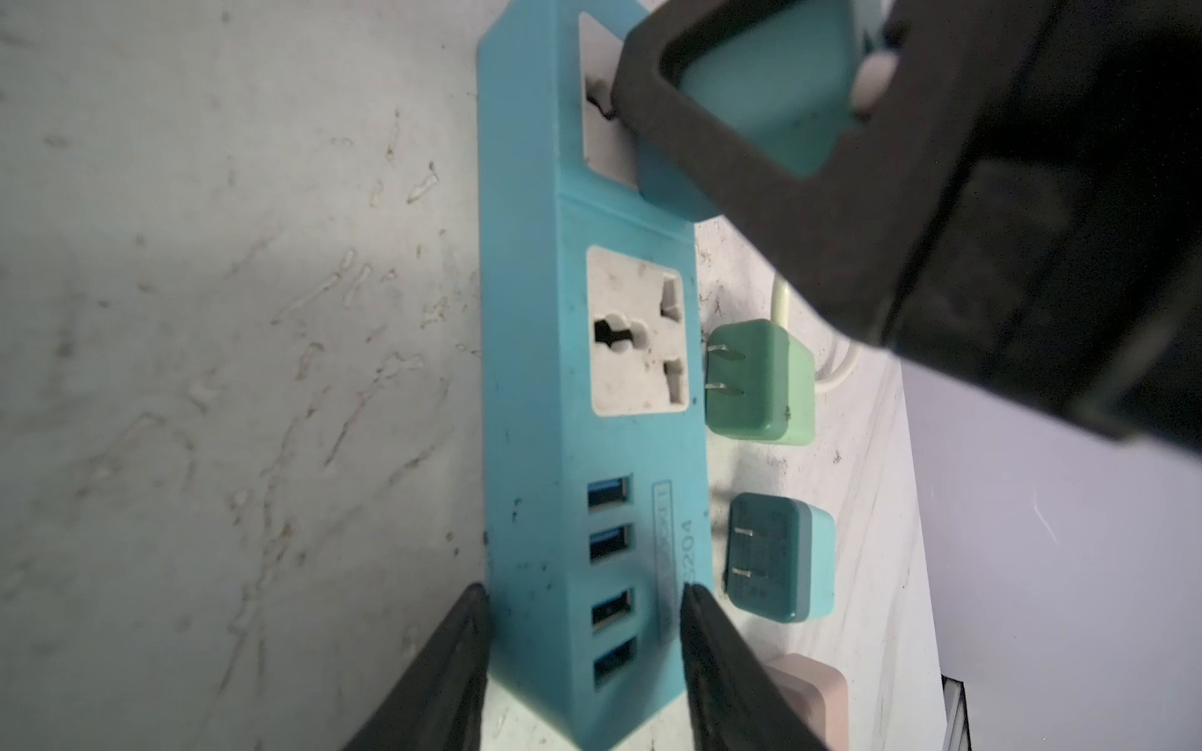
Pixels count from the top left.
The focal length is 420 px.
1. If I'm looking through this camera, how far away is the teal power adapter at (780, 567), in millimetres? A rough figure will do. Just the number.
155
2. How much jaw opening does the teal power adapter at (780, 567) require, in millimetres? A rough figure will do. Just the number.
45
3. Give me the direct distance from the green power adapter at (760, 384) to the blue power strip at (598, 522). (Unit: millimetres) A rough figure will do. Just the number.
94
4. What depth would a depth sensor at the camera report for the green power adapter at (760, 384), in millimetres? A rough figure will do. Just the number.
154
